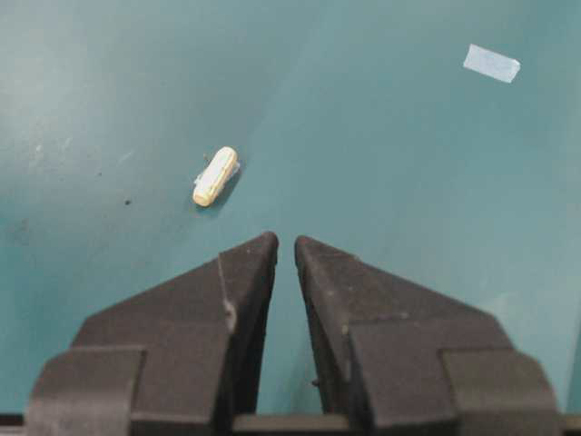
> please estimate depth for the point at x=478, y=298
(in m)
0.222 metres
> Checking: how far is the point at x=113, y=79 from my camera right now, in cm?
23.7 centimetres
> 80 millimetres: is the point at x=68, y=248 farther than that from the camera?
yes
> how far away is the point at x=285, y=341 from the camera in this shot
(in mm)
196 millimetres
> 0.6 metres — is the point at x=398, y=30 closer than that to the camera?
yes
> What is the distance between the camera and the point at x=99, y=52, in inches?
9.6 inches
